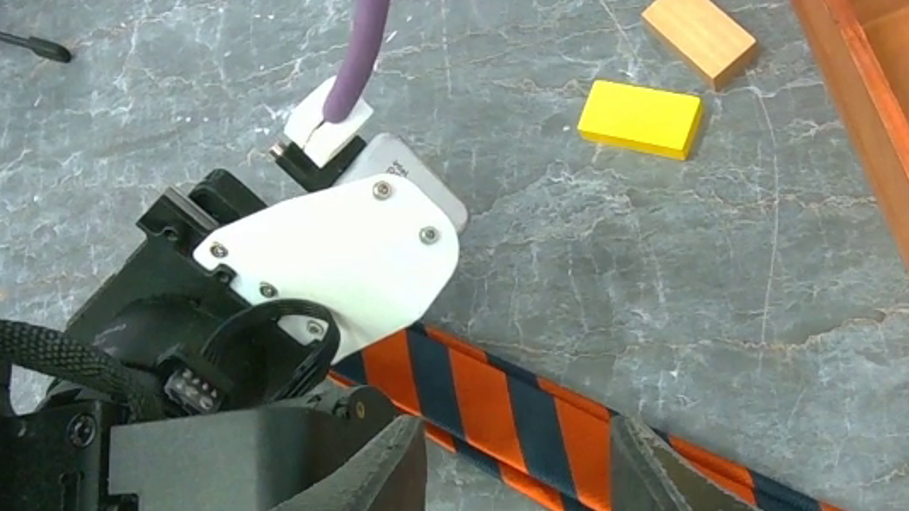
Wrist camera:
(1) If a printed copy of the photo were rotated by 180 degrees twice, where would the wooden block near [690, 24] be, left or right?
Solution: right
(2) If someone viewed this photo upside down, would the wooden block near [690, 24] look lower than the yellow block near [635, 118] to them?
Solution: yes
